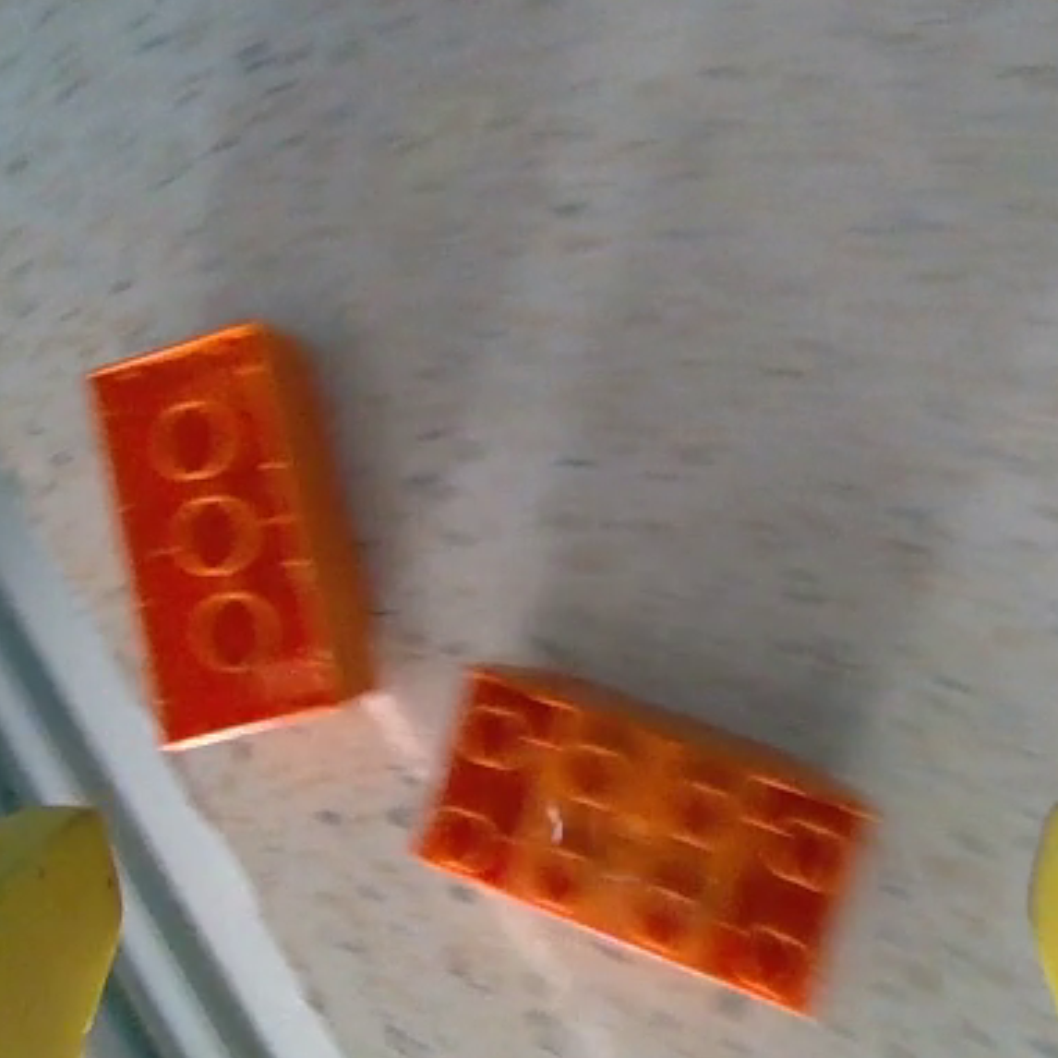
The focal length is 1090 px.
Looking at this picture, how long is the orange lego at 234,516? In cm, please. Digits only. 6.2
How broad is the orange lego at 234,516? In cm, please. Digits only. 3.6
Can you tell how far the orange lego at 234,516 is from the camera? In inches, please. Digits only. 6.9
